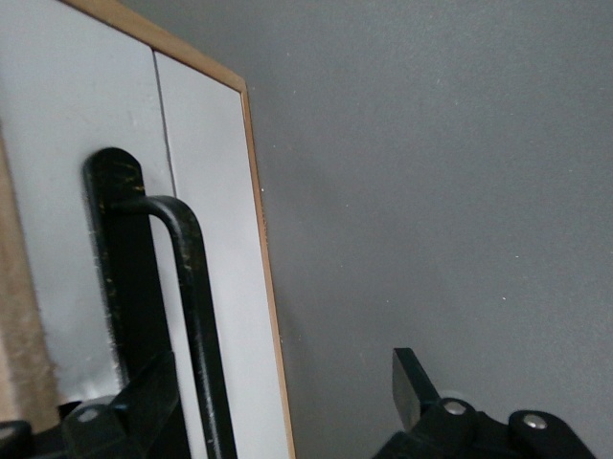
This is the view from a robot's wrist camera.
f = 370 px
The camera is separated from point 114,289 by 14.1 cm.
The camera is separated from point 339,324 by 30.5 cm.
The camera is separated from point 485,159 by 26.1 cm.
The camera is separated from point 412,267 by 28.4 cm.
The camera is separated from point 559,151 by 24.9 cm.
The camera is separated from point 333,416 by 31.8 cm.
